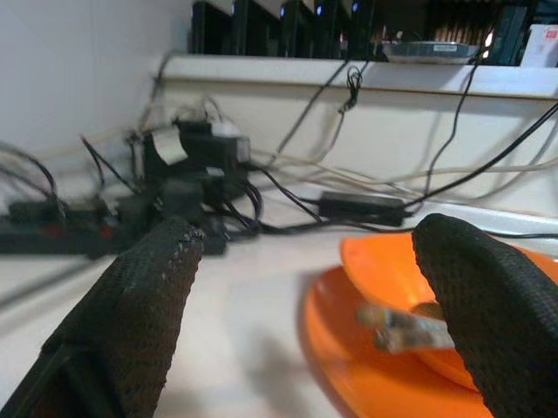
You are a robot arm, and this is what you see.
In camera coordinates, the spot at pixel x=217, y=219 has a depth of 421 mm.
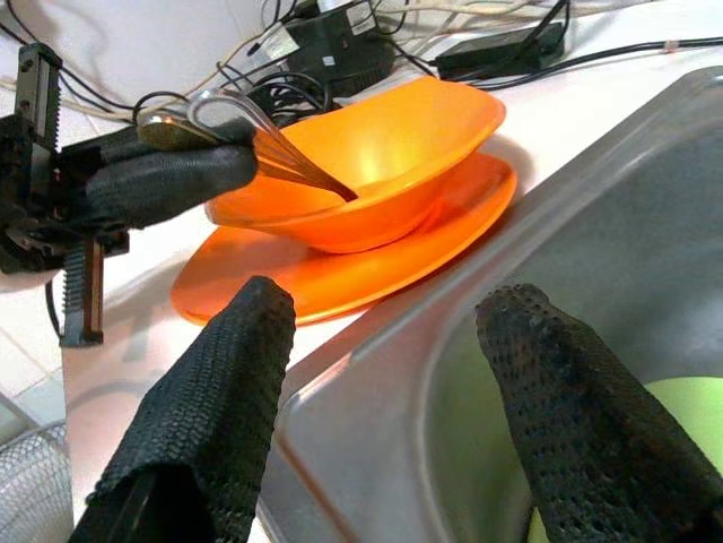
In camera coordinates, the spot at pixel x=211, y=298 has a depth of 279 mm.
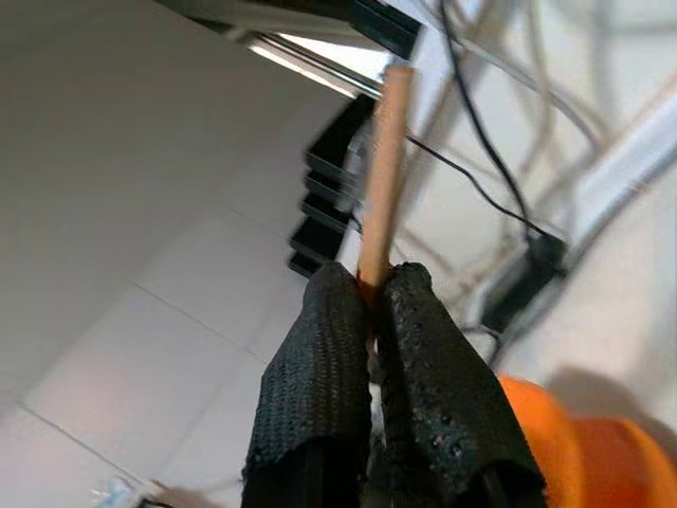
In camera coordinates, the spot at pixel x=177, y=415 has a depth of 820 mm.
